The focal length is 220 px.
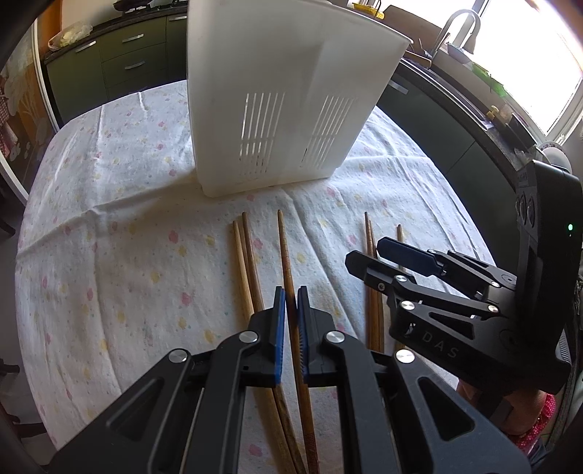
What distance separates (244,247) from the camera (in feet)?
0.547

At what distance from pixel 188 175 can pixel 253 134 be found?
0.283 ft

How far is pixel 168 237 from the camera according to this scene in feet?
0.510

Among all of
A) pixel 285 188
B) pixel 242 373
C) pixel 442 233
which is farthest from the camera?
pixel 442 233

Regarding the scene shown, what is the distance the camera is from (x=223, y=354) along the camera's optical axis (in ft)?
0.223

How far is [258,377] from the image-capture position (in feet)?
0.214

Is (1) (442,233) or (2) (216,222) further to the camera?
(1) (442,233)

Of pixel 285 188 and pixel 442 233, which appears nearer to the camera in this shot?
pixel 285 188

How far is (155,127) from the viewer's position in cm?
21.0

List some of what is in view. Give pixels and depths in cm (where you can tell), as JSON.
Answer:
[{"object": "flowered tablecloth", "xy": [109, 255], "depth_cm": 13.5}, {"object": "sink counter", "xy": [450, 91]}, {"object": "single chopstick", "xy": [284, 252], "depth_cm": 16.8}, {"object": "tall white slotted utensil holder", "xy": [284, 109], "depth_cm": 12.5}]

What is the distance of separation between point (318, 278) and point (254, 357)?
4.05 inches

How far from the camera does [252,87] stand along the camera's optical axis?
10.1 cm

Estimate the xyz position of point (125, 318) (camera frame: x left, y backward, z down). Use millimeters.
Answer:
(116, -119, 56)

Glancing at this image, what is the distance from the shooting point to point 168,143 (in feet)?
0.657

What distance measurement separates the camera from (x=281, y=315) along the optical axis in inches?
3.76

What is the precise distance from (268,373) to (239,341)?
17 mm

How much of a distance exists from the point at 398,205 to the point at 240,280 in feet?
0.621

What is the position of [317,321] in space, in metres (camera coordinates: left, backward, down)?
(-0.012, -0.091, 0.035)
